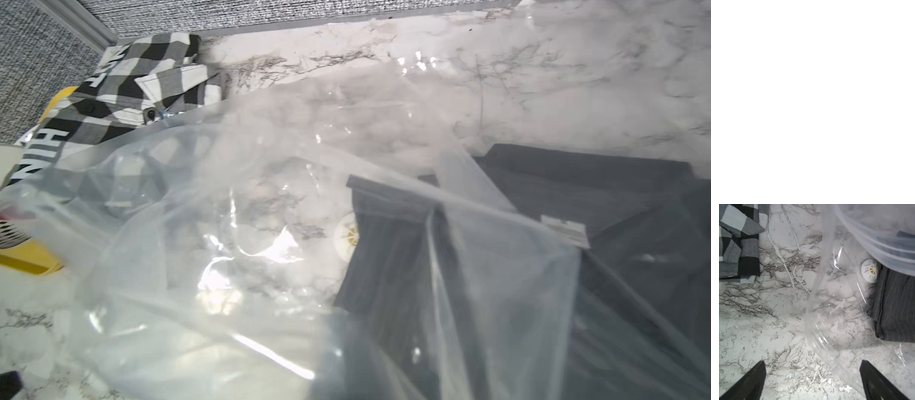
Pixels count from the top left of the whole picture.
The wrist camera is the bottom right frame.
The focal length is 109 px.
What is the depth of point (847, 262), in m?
0.257
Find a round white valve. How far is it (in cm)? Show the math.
Location: (869, 270)
Edge pixels: (867, 281), (871, 259)
Size in pixels = √((871 - 867)² + (281 - 259)²) = 22 px
Physical size ≈ 5.5 cm
Depth = focal length · physical size / size in pixels = 109 · 5.5 / 22 = 27.2 cm
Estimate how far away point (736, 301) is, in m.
0.212
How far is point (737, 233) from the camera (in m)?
0.213
